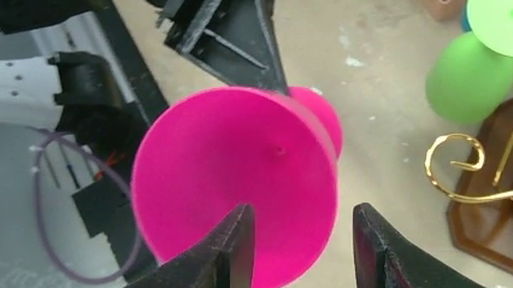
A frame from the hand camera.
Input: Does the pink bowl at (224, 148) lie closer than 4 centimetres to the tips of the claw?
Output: No.
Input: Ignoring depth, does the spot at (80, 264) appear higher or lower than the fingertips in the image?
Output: Lower.
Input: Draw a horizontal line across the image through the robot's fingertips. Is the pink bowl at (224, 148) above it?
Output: Yes.
